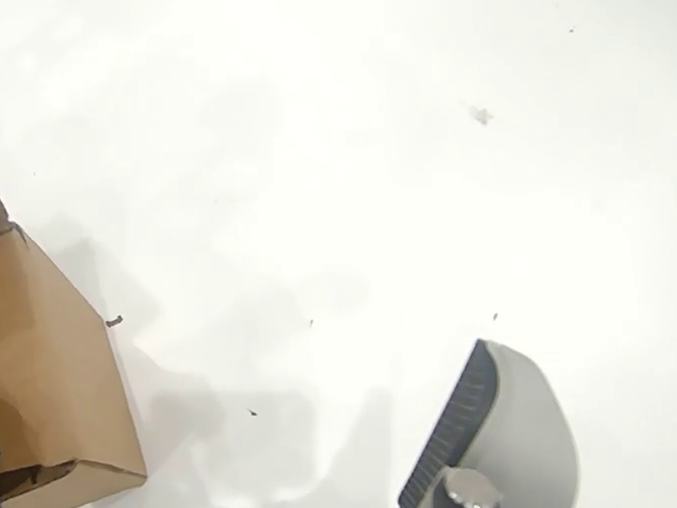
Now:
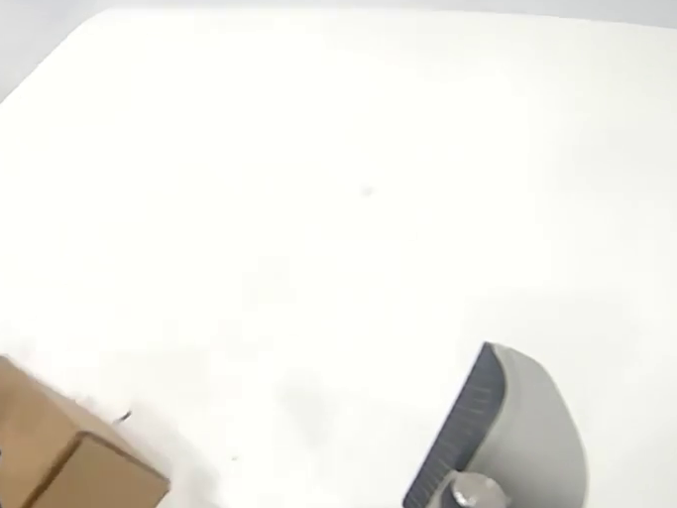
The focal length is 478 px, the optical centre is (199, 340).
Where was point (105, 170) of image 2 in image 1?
out of view
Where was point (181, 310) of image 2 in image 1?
[211, 197]
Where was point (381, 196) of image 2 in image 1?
[493, 128]
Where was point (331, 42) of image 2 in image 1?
out of view
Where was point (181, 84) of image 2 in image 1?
out of view
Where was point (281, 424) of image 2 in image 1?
[316, 380]
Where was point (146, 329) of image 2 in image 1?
[158, 210]
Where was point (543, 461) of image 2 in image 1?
on the gripper
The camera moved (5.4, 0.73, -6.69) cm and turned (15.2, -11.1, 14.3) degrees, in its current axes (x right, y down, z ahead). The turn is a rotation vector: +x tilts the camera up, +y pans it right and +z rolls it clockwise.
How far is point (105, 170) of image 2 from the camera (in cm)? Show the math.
In image 1: out of view, so can't triangulate
Depth by eye ≈ 42.8 cm
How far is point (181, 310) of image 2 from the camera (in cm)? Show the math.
In image 1: (211, 197)
Lens distortion: small
Corrected for the turn = (211, 197) rotated by (-15.2, 11.1, -14.3) degrees = (283, 316)
Parallax in x = 283 - 181 = 102 px
Pixels from centre = 283 - 199 = 84 px
Depth = (focal length · move right - pixels from centre · move ahead) / parallax = (478 · 5.4 - 84 · (-6.69)) / 102 = (2581.2 - (-561.96)) / 102 = 3143.16 / 102 = 30.8 cm
